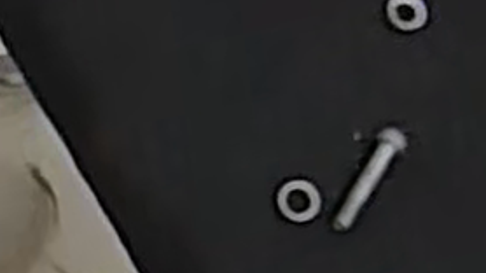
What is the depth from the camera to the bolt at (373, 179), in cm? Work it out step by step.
Edges: (400, 129), (334, 231)
Physical span across the view ≈ 3.4 cm
Span in pixels = √((400 - 334)² + (231 - 129)²) = 121 px
Focal length ≈ 1300 px
Distance from the camera = focal length × physical span / span in pixels = 1300 × 3.4 / 121 = 36.5 cm
